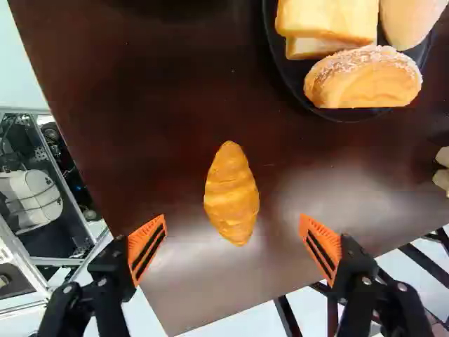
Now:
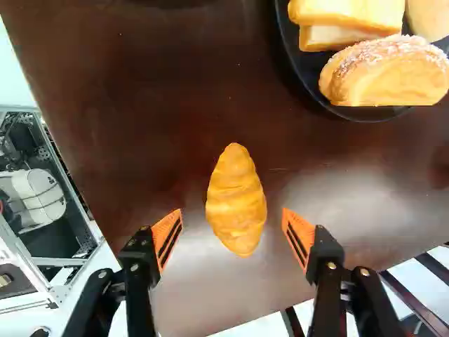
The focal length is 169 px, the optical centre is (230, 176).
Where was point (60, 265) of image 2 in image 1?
[58, 265]
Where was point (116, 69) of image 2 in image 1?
[122, 75]
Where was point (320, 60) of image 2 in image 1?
[305, 66]
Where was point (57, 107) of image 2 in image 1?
[66, 109]
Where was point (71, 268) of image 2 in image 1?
[69, 268]
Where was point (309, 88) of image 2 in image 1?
[295, 93]
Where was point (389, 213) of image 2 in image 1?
[372, 206]
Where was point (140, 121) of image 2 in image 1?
[143, 122]
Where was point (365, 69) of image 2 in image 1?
[342, 76]
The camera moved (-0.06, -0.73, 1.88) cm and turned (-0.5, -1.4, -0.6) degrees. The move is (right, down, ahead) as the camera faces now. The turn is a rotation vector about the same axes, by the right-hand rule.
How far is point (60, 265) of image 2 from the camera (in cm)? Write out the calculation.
Same point in image 1: (58, 265)
Lens distortion: too large to triangulate
Estimated depth ≈ 48.5 cm
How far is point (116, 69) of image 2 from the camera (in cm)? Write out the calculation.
Same point in image 1: (122, 75)
Lens distortion: small
With the camera's turn undone = (122, 75) rotated by (0.5, 1.4, 0.6) degrees = (128, 73)
Disparity in x = 128 - 116 = 12 px
Pixels from centre = 128 - 230 = -102 px
Depth = (focal length × move right - pixels from centre × move ahead) / disparity = (169 × (-0.06) - (-102) × 1.88) / 12 = (-10.14 - (-191.76)) / 12 = 181.62 / 12 = 15.1 cm
